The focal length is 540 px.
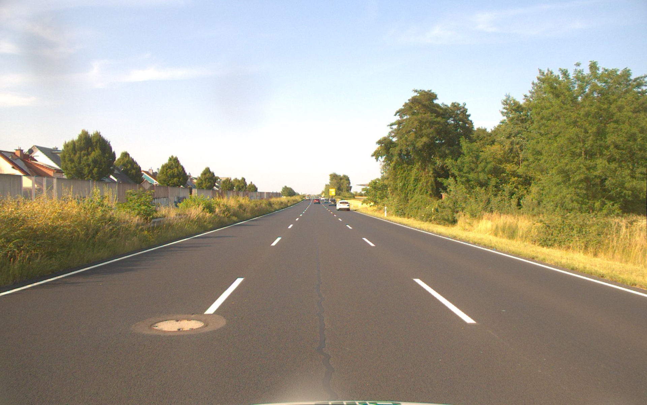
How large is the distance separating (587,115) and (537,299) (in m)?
24.2

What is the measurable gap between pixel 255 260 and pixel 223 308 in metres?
6.19

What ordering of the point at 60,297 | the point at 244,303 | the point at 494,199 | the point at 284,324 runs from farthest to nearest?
the point at 494,199 → the point at 60,297 → the point at 244,303 → the point at 284,324

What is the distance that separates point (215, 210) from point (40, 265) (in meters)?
20.6

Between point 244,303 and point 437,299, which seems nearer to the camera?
point 244,303

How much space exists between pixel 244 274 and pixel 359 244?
880 cm

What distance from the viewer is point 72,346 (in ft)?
18.9

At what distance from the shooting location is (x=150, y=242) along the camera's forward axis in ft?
59.5

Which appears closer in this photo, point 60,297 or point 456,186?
point 60,297

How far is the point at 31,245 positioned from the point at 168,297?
4.14 meters

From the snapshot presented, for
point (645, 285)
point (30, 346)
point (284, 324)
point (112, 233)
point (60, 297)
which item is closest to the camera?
point (30, 346)

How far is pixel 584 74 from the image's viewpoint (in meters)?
32.6

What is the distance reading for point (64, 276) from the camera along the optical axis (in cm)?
1076

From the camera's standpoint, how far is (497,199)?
41064 millimetres

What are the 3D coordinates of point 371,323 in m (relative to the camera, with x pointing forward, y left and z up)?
(6.85, -0.53, -1.49)

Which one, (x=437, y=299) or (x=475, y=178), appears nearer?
(x=437, y=299)

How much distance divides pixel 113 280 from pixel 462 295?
20.8 ft

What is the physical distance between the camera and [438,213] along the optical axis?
42.6m

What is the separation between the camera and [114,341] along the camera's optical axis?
19.4 feet

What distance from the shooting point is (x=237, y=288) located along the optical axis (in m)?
9.58

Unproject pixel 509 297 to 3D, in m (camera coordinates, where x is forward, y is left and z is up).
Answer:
(8.90, -2.96, -1.53)

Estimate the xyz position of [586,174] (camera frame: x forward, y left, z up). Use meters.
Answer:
(29.87, -14.13, 1.31)

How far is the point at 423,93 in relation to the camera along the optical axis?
166ft
